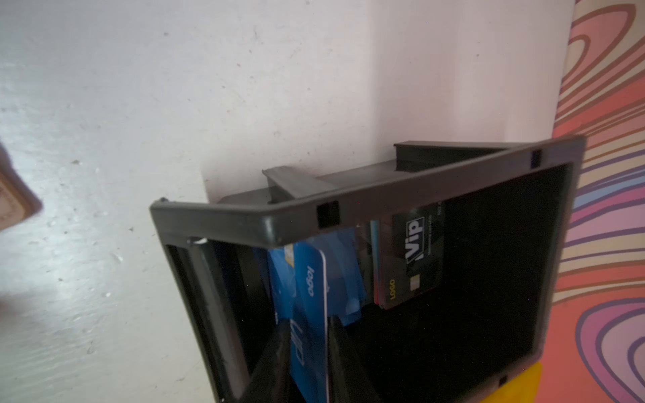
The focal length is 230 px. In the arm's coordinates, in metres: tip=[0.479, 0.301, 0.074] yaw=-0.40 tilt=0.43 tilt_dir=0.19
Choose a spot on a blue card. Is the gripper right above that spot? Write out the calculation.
Blue card: at (307, 276)
Where the gripper would land: (307, 330)
Gap right in the picture ≈ -0.001 m
Gap up in the picture ≈ 0.025 m
Picture right, in the arm's axes = (cos(yaw), sin(yaw)) = (cos(-0.40), sin(-0.40)) = (0.921, -0.389)
Picture up, in the arm's axes = (-sin(yaw), cos(yaw)) = (0.389, 0.921)
Move = gap right * picture right + gap up * picture up = -0.001 * (0.921, -0.389) + 0.025 * (0.389, 0.921) = (0.009, 0.023) m
Target = tip + move = (0.479, 0.301) + (0.009, 0.023) = (0.488, 0.324) m
Length of the move = sqrt(0.009^2 + 0.023^2) = 0.025 m
Lined up (within 0.02 m)? 0.025 >= 0.02, so no
